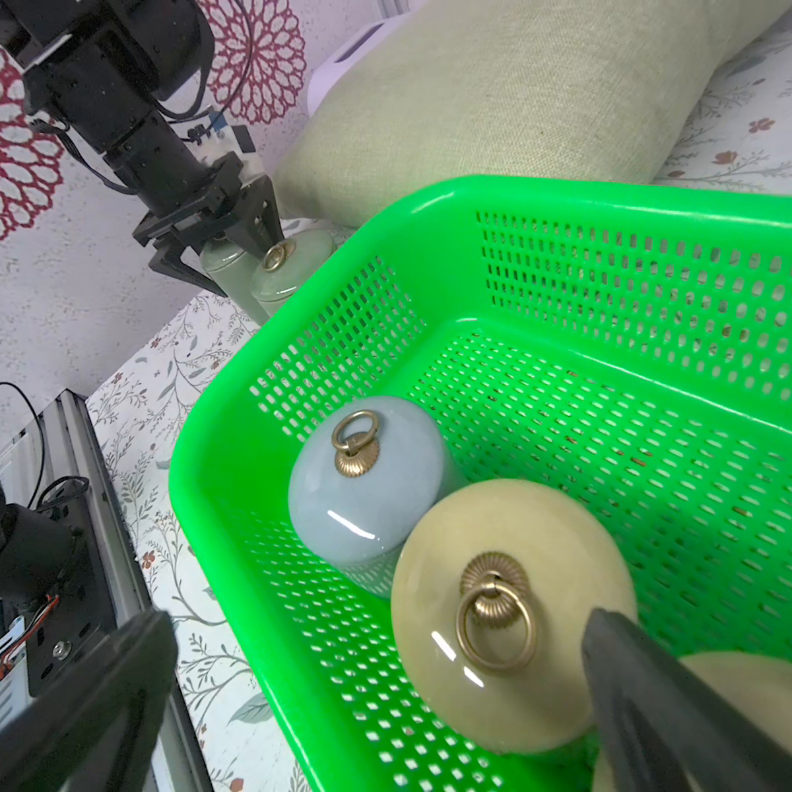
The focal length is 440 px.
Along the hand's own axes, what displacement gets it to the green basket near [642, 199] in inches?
Right by 5.0 in / up by 2.7 in / forward by 6.7 in
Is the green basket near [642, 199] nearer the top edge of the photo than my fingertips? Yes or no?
Yes
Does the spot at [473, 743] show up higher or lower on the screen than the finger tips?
Lower
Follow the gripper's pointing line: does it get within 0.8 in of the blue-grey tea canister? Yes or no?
No
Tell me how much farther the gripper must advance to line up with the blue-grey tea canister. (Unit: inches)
3.7 in
